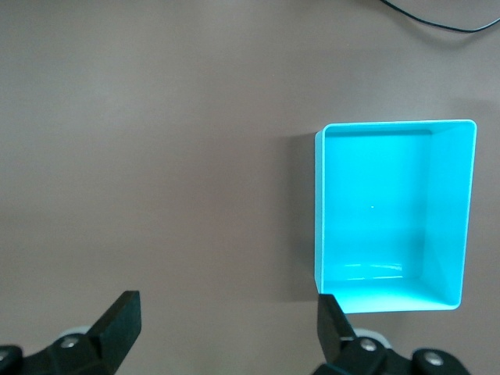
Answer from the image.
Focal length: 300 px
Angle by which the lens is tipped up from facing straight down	9 degrees
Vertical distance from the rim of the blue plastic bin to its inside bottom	9.2 cm
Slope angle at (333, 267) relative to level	0 degrees
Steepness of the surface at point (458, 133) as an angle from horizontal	83 degrees
